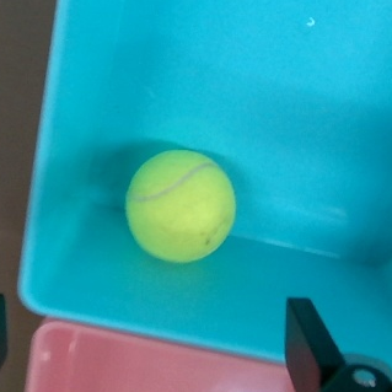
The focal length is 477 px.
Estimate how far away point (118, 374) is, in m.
0.344
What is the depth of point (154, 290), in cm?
26.6
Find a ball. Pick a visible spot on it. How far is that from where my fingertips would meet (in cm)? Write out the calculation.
Where the fingertips would meet: at (149, 307), depth ≈ 16.4 cm
Ball: at (178, 204), depth ≈ 27.0 cm
Ahead = object depth - fingertip depth = 27.0 - 16.4 = 10.6 cm
Right of the fingertips ≈ 0.9 cm
Down from the fingertips ≈ -2.0 cm
Straight-line distance = √(ahead² + right² + down²) = √(10.6² + 0.9² + (-2.0)²) = 10.8 cm
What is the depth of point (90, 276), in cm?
26.1
